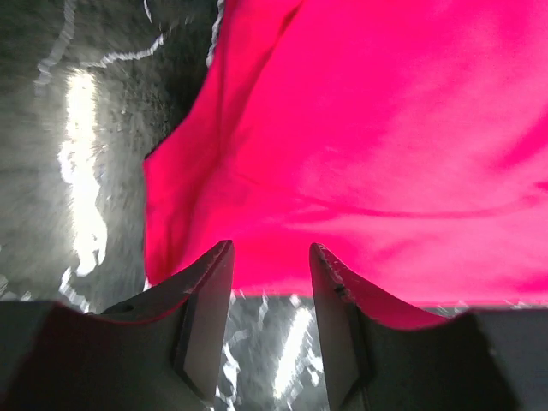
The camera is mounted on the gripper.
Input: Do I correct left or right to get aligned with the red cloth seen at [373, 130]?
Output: right
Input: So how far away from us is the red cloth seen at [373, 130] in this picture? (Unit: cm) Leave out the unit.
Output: 16.2
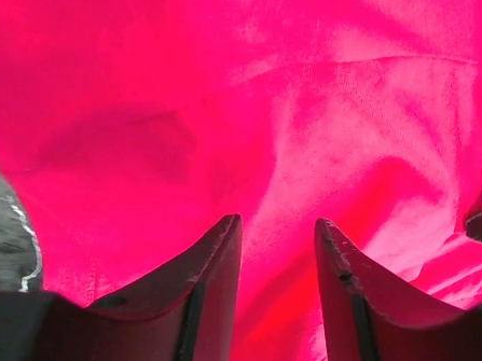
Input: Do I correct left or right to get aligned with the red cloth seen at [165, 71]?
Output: left
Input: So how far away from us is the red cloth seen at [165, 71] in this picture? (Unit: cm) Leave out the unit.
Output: 13.5
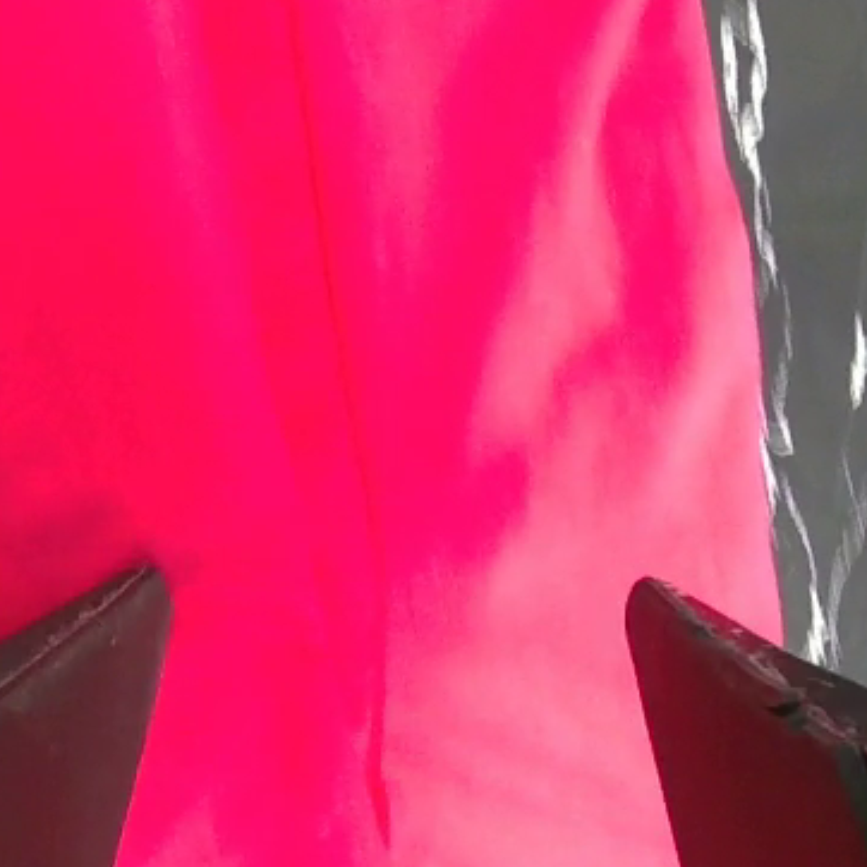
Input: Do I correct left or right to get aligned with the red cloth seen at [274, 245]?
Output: left
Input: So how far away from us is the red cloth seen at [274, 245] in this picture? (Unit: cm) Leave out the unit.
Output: 14.6
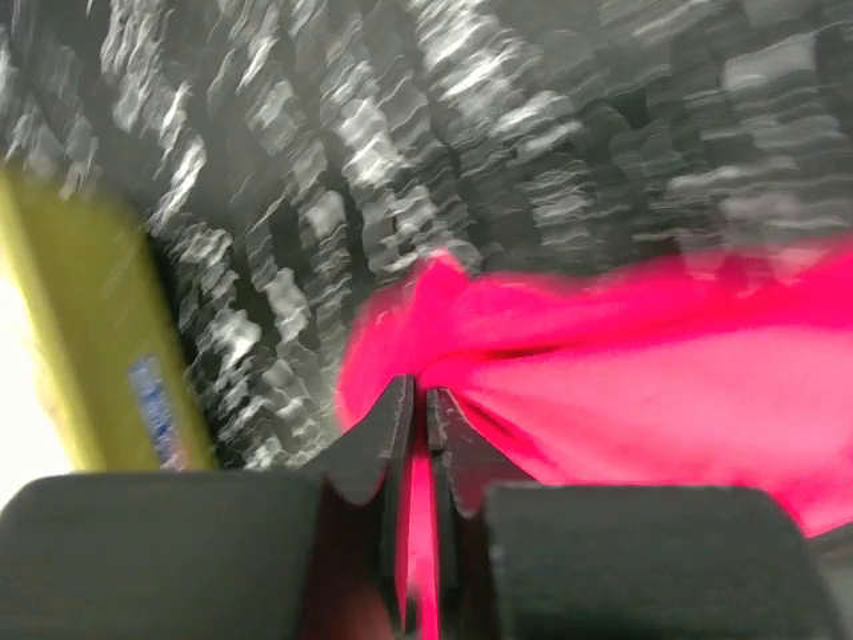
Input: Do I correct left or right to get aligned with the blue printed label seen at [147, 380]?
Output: left
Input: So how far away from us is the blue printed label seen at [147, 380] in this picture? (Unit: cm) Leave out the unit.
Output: 35.6
